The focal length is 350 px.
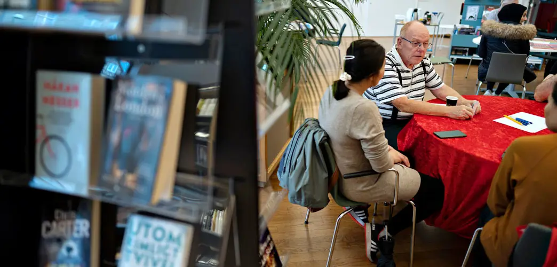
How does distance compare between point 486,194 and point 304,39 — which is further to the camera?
point 486,194

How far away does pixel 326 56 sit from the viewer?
3.51 ft

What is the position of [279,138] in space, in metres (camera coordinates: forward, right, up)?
(3.21, 0.01, -0.05)

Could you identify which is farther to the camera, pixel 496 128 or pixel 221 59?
pixel 496 128

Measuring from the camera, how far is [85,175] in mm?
673

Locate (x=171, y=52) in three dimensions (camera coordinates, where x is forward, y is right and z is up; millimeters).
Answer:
(685, -207, 157)

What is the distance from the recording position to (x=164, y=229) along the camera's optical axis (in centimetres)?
75

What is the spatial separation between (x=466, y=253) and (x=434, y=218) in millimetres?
245

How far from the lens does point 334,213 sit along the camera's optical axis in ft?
8.63

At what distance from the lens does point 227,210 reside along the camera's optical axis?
79 centimetres

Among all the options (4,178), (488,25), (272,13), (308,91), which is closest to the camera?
(4,178)

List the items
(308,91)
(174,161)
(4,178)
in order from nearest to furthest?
(174,161), (4,178), (308,91)

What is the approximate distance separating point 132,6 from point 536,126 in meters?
2.22

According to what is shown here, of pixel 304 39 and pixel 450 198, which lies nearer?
pixel 304 39

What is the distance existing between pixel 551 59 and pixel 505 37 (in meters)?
1.20

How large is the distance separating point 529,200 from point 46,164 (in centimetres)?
152

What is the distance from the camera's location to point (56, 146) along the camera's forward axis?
70cm

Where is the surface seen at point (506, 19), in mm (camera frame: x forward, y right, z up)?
(4367, 2814, 1409)

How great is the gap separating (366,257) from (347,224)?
35 centimetres

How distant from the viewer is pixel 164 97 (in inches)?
23.7

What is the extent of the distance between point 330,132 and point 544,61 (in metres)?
7.65

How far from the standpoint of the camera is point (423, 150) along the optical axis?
2.08 meters

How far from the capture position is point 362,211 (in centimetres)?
228
